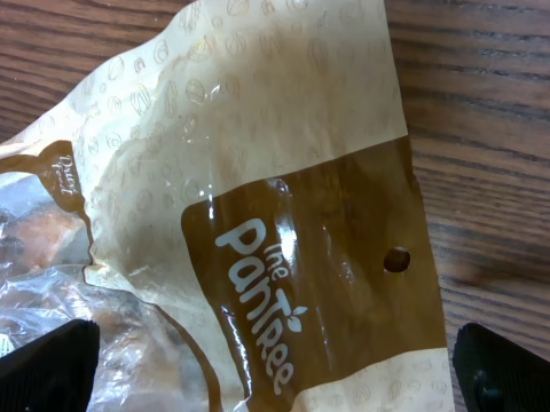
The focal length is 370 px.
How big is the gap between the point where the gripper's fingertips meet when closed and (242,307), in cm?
1.2

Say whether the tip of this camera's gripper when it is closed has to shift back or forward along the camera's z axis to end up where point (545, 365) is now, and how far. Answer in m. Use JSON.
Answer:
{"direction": "back", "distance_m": 0.027}

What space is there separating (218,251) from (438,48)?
2.90 inches

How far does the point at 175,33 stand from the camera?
87 mm

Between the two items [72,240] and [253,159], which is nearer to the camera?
[253,159]

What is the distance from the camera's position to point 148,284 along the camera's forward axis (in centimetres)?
10.6

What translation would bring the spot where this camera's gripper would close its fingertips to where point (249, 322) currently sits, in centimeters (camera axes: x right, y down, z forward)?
(-0.8, -0.4, 0.3)

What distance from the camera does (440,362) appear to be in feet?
0.392

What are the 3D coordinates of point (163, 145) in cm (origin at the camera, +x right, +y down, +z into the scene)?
(-2.7, -1.5, 9.1)

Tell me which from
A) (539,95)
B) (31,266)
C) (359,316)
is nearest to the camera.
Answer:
(539,95)

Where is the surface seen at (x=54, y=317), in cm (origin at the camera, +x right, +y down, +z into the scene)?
(-8.0, 4.1, 13.5)

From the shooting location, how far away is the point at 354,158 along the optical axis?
9.6cm

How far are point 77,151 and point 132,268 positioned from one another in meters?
0.040

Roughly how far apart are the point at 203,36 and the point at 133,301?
83mm

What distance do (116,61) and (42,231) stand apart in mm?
72

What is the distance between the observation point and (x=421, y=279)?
0.359 ft

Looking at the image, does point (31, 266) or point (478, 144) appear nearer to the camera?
point (478, 144)

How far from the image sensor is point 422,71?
93 millimetres

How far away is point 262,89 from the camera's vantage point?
0.281 ft

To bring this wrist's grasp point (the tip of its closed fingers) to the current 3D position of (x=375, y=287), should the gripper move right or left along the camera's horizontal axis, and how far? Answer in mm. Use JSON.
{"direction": "right", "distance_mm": 28}

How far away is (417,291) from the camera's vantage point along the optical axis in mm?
110

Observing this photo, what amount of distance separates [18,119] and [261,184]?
108 millimetres

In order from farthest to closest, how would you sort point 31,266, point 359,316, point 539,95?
1. point 31,266
2. point 359,316
3. point 539,95

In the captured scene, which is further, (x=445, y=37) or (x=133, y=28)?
(x=133, y=28)

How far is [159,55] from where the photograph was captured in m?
0.091

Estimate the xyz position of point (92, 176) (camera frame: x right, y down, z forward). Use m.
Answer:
(-0.054, -0.009, 0.109)

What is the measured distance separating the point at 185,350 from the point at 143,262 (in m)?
0.032
